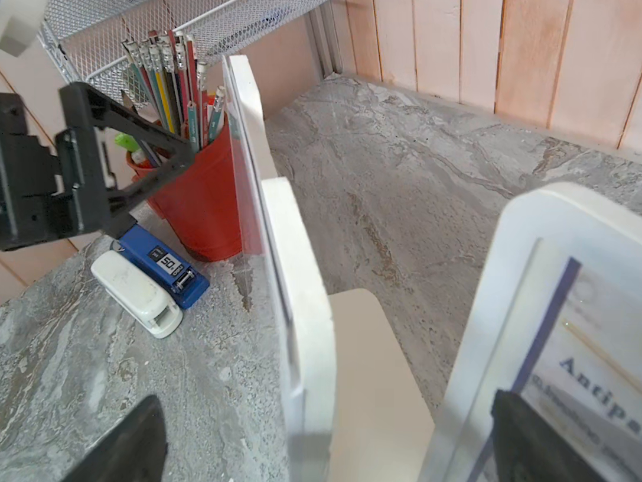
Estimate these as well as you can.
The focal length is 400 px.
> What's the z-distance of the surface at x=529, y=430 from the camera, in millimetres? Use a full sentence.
The camera sees the surface at x=529, y=430 at a depth of 77 mm.
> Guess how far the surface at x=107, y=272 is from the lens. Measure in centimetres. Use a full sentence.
In camera coordinates, the surface at x=107, y=272 has a depth of 38.9 cm.
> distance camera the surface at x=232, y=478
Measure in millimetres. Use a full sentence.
From the lens, the surface at x=232, y=478 is about 287 mm away.
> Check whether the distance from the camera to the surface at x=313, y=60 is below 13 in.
no
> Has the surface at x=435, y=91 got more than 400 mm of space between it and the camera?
yes
